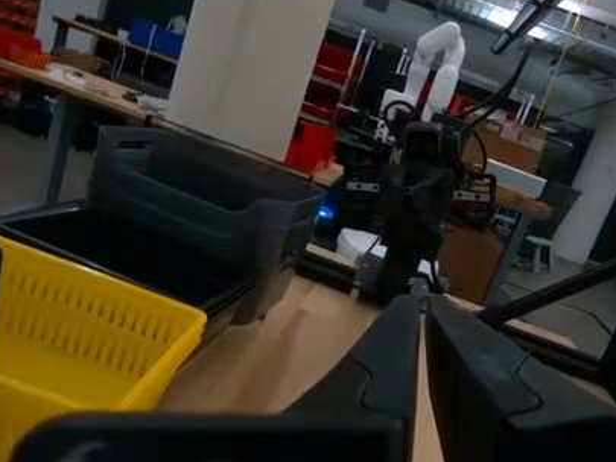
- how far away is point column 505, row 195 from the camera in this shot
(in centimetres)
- Approximately 217.7 cm
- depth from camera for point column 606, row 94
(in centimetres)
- Approximately 433.0 cm
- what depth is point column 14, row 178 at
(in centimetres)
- Approximately 347.7 cm
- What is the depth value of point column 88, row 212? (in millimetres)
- Approximately 455 mm
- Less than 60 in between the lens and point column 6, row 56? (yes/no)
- No
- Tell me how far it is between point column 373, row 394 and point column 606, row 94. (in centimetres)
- Approximately 529.0 cm
